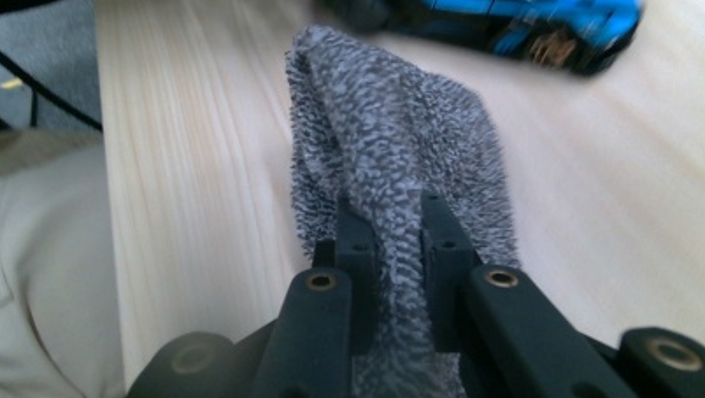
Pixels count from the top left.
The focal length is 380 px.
Operator: What distance separates the spot at pixel column 665, row 104 from the camera in centimeters?
Robot: about 16.9 centimetres
Operator: What distance separates the spot at pixel column 434, row 335 from the camera in centimeters?
Robot: about 7.6 centimetres
Operator: What distance separates the spot at pixel column 172, row 183 from the camera in centimeters?
Robot: about 17.9 centimetres
Operator: What distance separates the spot at pixel column 507, row 62 from the camera in centimeters?
Robot: about 19.1 centimetres
Operator: What distance separates the spot at pixel column 60, row 137 from the camera in centimeters?
Robot: about 30.2 centimetres
Operator: What distance separates the spot at pixel column 193, row 97 from the camera in centimeters?
Robot: about 20.5 centimetres
Operator: Where along the depth axis is the spot at pixel column 181, row 356, counting from the camera in centimeters?
Robot: about 5.3 centimetres
Operator: How long would a straight line from the spot at pixel column 434, row 335 to the spot at pixel column 507, row 62 be in centimeters?
Robot: about 16.2 centimetres
